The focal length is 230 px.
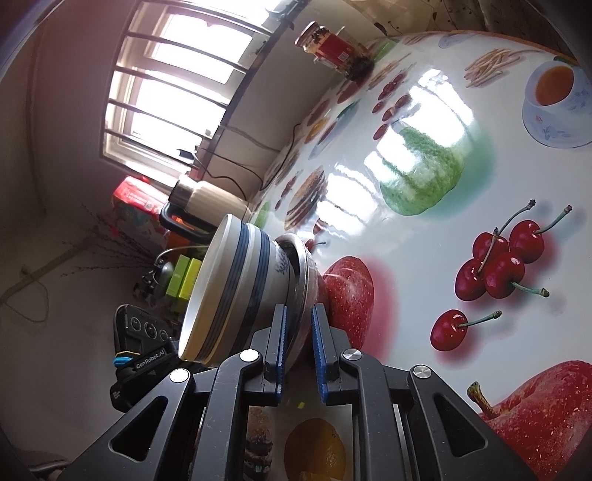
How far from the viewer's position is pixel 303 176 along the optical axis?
1.151ft

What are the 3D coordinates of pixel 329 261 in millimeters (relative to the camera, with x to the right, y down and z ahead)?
(28, 8, 190)

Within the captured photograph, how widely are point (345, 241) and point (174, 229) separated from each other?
502 mm

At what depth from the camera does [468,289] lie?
0.077 metres

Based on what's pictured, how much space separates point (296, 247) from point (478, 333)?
0.392ft

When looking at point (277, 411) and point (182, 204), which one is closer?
point (277, 411)

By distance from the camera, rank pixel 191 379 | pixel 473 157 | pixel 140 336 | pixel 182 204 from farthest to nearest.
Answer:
pixel 182 204, pixel 140 336, pixel 473 157, pixel 191 379

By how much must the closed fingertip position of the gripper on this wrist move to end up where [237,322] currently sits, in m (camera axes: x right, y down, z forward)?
(-0.033, 0.002, -0.013)

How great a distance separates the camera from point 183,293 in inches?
26.23

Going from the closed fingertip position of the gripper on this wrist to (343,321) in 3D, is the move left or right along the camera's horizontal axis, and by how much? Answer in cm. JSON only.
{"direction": "right", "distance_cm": 3.0}

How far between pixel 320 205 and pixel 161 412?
23.5cm

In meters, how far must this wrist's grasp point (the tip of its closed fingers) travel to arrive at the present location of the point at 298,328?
0.008

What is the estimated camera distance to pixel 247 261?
0.396 feet

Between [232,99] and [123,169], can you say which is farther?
[123,169]

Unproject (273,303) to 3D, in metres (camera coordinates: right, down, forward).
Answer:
(-0.013, 0.030, 0.128)

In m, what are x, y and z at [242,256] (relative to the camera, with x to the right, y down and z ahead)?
(-0.028, 0.003, 0.120)

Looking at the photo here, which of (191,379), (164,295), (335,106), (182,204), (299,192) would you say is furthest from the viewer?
(164,295)

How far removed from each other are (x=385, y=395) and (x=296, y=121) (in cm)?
71.8

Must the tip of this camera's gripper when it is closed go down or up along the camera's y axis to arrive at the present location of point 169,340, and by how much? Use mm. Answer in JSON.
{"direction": "down", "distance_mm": 44}

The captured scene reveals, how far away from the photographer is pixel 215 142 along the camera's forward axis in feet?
2.274

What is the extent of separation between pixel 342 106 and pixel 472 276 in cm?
36.9

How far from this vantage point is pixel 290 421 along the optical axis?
13.8 centimetres

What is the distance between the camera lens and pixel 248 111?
0.604 m

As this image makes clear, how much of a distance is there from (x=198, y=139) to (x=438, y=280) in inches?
33.59

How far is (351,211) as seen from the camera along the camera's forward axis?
189mm

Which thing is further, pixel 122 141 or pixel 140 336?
pixel 122 141

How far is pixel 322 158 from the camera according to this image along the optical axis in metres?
0.309
